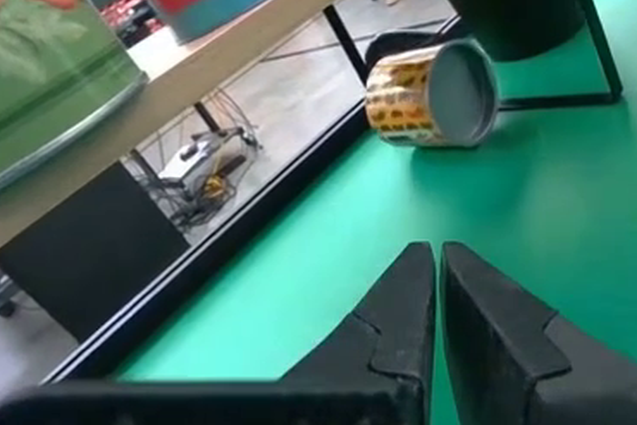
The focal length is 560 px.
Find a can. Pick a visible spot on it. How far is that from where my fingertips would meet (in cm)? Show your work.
Where the fingertips would meet: pixel (437, 266), depth ~ 11.0 cm
Can: pixel (432, 92), depth ~ 33.8 cm
Ahead = object depth - fingertip depth = 33.8 - 11.0 = 22.8 cm
Right of the fingertips ~ 1.9 cm
Down from the fingertips ~ -6.5 cm
Total distance = sqrt(ahead**2 + right**2 + down**2) = sqrt(22.8**2 + 1.9**2 + (-6.5)**2) = 23.8 cm
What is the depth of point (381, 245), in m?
0.302
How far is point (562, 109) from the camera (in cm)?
32.9
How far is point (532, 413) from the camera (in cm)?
5.7
